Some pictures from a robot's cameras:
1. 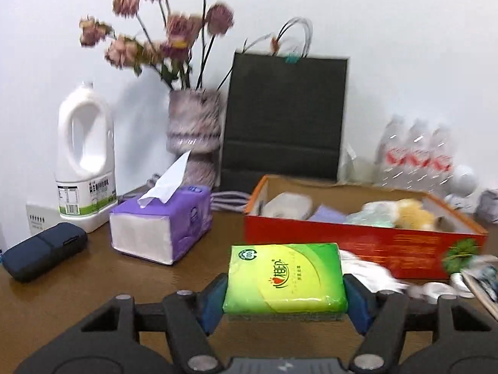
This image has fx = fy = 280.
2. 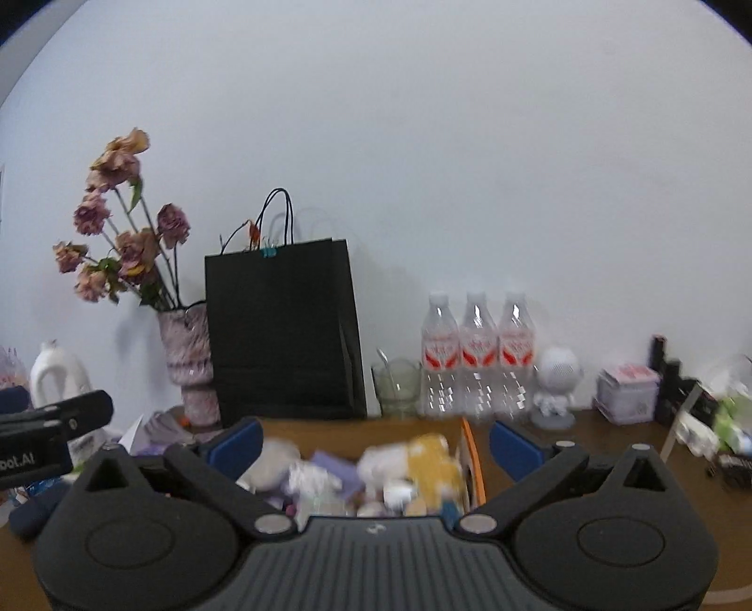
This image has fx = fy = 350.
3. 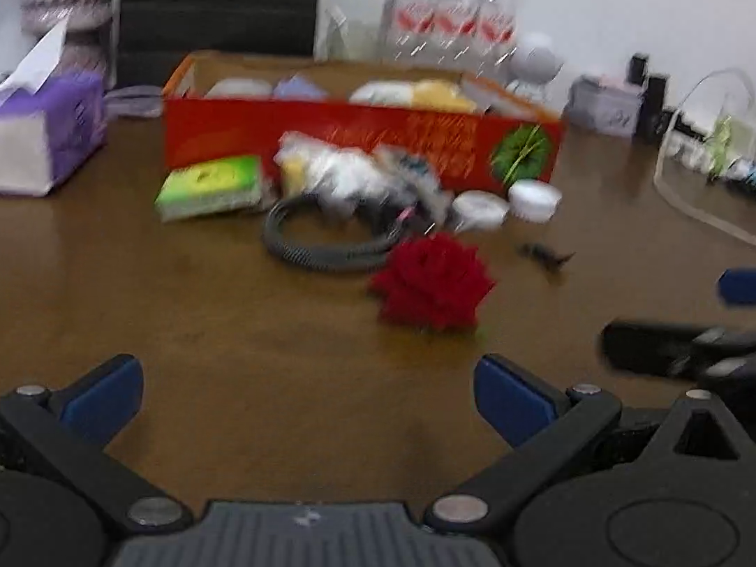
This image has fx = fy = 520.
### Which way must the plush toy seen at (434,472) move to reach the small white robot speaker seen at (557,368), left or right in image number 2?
right

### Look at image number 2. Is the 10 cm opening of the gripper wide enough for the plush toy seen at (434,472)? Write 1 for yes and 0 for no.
1

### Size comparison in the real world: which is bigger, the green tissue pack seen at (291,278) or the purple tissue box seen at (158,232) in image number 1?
the purple tissue box

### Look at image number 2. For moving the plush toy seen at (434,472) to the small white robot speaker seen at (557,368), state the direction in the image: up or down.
up

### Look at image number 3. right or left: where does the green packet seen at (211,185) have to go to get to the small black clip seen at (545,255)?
right

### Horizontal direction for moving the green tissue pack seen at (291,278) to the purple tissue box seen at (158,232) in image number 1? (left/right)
left

